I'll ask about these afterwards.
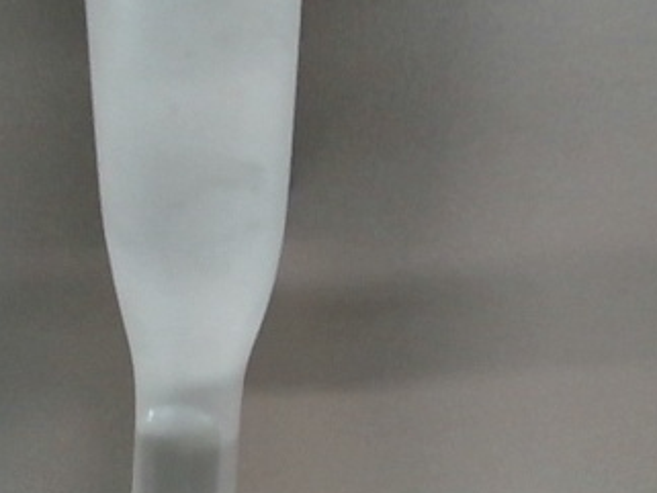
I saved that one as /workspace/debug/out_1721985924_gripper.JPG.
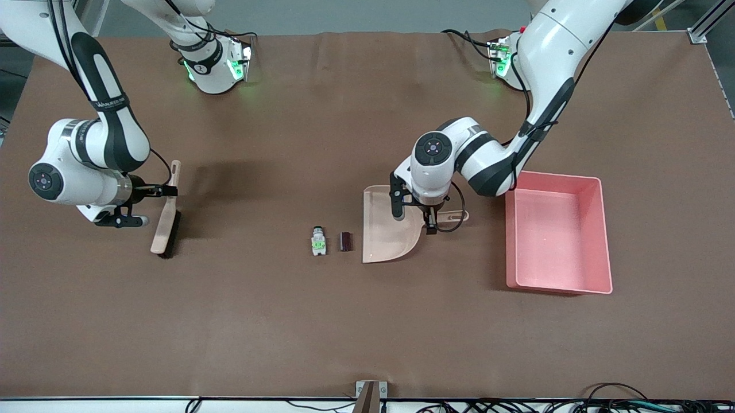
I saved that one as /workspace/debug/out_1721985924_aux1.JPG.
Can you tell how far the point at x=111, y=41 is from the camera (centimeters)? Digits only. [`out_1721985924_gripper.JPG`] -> 15.0
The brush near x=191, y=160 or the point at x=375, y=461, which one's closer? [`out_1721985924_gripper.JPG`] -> brush near x=191, y=160
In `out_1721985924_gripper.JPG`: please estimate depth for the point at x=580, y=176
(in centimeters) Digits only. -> 20.8
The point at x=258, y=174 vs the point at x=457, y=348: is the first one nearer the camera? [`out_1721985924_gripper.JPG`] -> Yes
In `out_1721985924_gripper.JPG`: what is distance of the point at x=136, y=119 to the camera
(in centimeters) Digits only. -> 15.3
